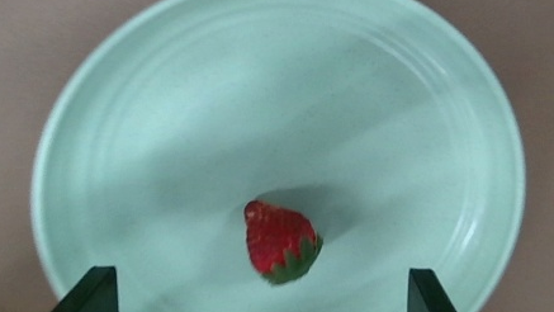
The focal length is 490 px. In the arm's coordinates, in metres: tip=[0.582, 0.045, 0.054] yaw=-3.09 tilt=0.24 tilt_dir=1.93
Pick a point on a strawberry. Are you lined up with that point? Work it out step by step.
Strawberry: at (282, 244)
Going straight down, the gripper lands at: (262, 199)
Error right in the picture ≈ 0.007 m
Error up in the picture ≈ -0.010 m
Picture right, in the arm's axes = (cos(yaw), sin(yaw)) = (cos(-3.09), sin(-3.09)) = (-0.999, -0.052)
Picture up, in the arm's axes = (-sin(yaw), cos(yaw)) = (0.052, -0.999)
Move = error right × picture right + error up × picture up = 0.007 × (-0.999, -0.052) + (-0.010) × (0.052, -0.999) = (-0.008, 0.010) m
Target = tip + move = (0.582, 0.045) + (-0.008, 0.010) = (0.574, 0.055) m
Length of the move = √((-0.008)² + 0.010²) = 0.013 m
Lined up (within 0.02 m)? 0.013 < 0.02, so yes
